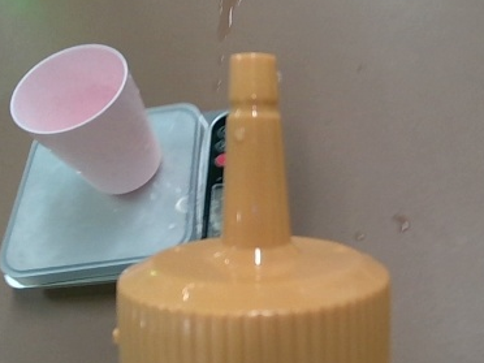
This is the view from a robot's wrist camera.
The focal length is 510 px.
1. If a person looks straight into the lens, is the bottle @ x=253, y=331 on their left side relative to the cup?
Yes.
2. Does moving the bottle @ x=253, y=331 leftward, as the camera sees it, eat into the gap between it and the cup?
Yes.
3. If a sensor reports each object's distance from the lens in meters, which reading would be lower, the bottle @ x=253, y=331 or the cup?
The bottle.
